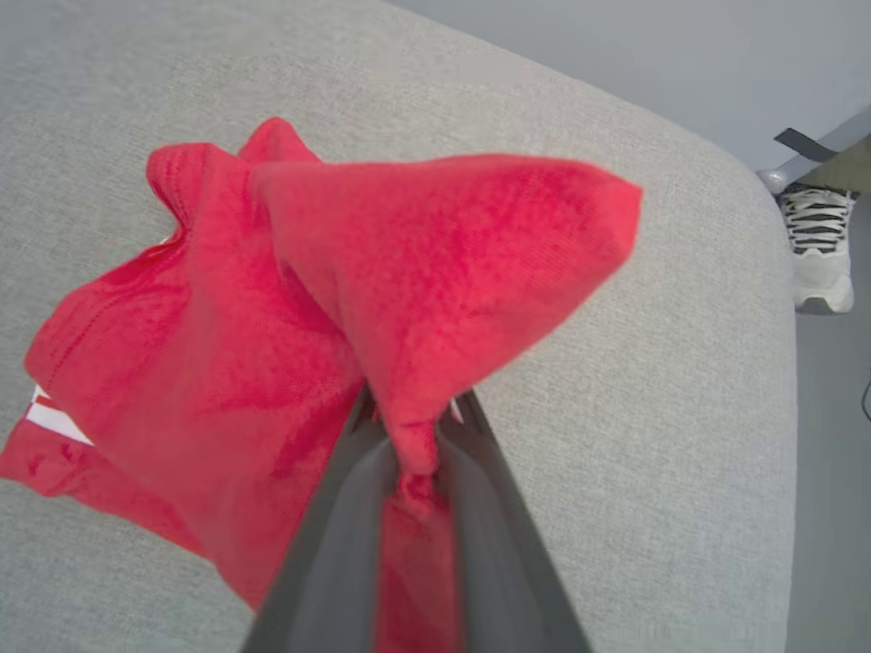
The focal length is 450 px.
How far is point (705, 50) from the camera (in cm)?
43.6
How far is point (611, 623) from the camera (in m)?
0.223
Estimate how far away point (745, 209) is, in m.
0.338
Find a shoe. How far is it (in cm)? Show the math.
Location: (816, 207)
Endpoints: (812, 313), (818, 187)
Size in the image = √((818 − 812)² + (313 − 187)²) = 126 px
Physical size ≈ 18.5 cm
Depth = focal length × physical size / size in the image = 450 × 18.5 / 126 = 66.1 cm
